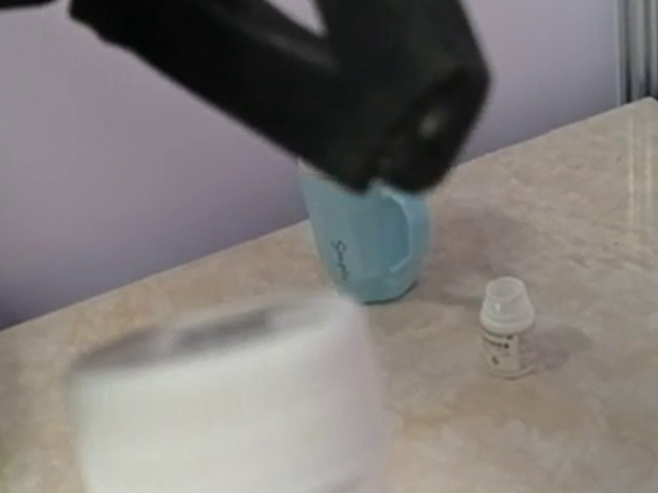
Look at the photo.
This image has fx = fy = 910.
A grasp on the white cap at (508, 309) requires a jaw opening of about 30mm.
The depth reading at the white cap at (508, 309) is 543mm.
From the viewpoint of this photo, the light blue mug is 616mm away.
